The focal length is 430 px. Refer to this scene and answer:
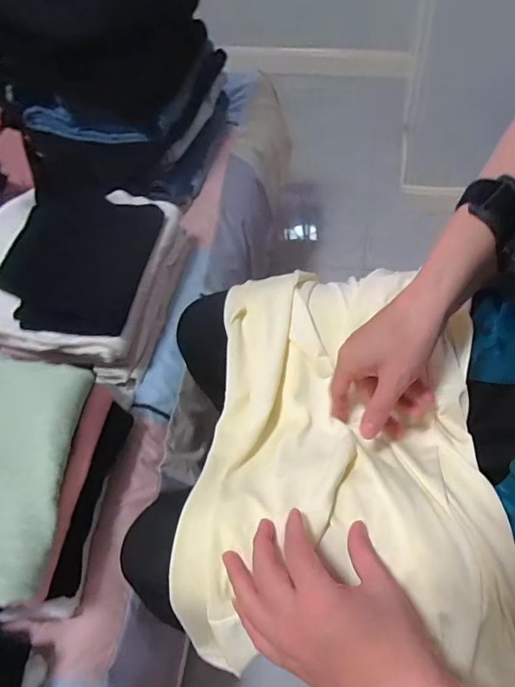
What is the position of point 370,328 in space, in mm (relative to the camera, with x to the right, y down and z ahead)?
(96, -7, 360)

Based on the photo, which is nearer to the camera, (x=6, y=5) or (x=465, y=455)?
(x=465, y=455)

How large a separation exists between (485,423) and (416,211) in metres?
1.080

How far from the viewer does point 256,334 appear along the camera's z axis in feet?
1.490

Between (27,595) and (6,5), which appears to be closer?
(27,595)

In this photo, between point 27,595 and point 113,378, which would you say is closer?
point 27,595

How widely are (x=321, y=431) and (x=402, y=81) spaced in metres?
1.668

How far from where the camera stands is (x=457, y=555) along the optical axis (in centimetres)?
27.6

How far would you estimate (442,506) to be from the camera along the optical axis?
30.5cm

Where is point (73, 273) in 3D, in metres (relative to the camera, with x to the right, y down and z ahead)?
(-0.241, -0.079, 0.655)

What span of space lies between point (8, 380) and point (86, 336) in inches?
4.20

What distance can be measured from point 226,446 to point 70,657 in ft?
0.923

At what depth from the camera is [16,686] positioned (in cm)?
38.6

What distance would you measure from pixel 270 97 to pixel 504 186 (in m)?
0.874

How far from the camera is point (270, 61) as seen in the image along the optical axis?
6.017 feet

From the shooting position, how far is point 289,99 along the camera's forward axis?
1.722m

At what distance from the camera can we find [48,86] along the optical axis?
0.776 meters

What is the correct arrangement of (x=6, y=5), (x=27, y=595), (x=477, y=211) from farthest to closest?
(x=6, y=5) > (x=27, y=595) > (x=477, y=211)

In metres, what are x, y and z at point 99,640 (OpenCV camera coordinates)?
(-0.170, 0.323, 0.432)

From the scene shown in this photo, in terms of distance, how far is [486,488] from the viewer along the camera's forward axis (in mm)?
308

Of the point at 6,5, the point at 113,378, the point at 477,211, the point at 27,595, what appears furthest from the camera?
the point at 6,5

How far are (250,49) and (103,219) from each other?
4.666 ft

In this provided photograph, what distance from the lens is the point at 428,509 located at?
0.306 meters
